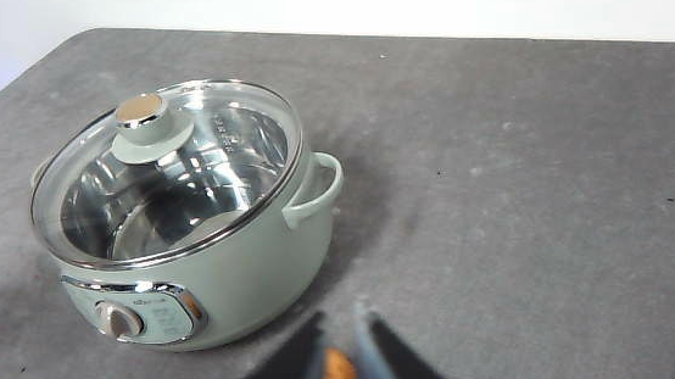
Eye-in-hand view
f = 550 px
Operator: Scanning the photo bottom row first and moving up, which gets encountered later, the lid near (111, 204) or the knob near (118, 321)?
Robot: the lid
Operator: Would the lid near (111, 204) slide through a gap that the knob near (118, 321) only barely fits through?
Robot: no
